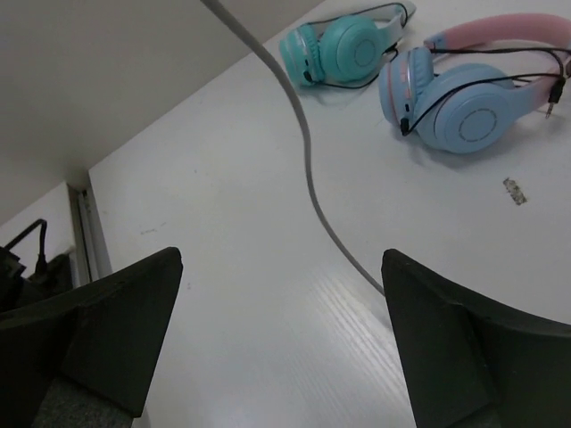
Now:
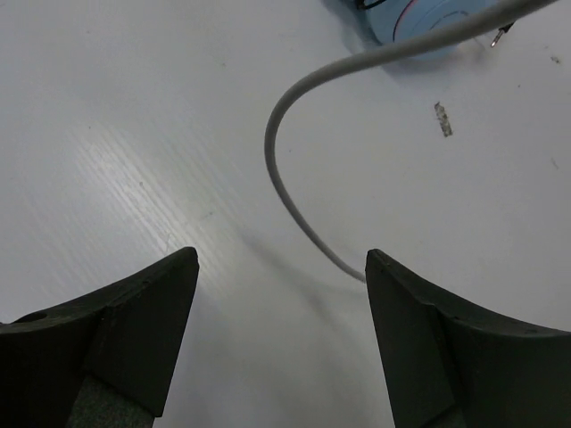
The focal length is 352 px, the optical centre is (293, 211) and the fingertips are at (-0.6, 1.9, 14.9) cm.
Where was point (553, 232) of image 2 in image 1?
out of view
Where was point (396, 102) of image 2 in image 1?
[461, 187]
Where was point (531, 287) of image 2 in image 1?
out of view
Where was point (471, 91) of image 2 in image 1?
[549, 159]
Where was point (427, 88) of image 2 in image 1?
[496, 170]
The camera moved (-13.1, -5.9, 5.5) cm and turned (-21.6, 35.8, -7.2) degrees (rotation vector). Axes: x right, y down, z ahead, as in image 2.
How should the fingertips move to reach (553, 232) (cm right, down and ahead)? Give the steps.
Match in image 1: out of view, so can't triangulate
Depth ~ 28.9 cm
Right of the camera ~ 21.7 cm
Down from the camera ~ 1.7 cm
From the fingertips = (right, down, depth) - fingertips = (21.7, 1.7, 28.9) - (-0.6, 1.9, 14.9) = (22.3, -0.2, 14.0) cm
Between the fingers? no
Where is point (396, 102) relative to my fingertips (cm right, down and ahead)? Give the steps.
Match in image 1: (461, 187)
Lens distortion: small
Corrected for the turn = (461, 187) rotated by (21.6, -35.8, 7.2) degrees = (242, 56)
Disparity in x = 242 - 396 = -154 px
Pixels from centre = 242 - 293 = -51 px
Depth = (focal length * move right - pixels from centre * move ahead) / disparity = (352 * (-13.1) - (-51) * 5.5) / (-154) = (-4611.2 - (-280.5)) / (-154) = -4330.7 / (-154) = 28.1 cm
Right of the camera = (x - centre x) * depth / focal length = (396 - 293) * 28.1 / 352 = 8.2 cm
Down from the camera = (y - centre y) * depth / focal length = (102 - 211) * 28.1 / 352 = -8.7 cm
From the fingertips = (right, down, depth) - fingertips = (8.2, -8.7, 28.1) - (-0.6, 1.9, 14.9) = (8.8, -10.6, 13.2) cm
Between the fingers? no
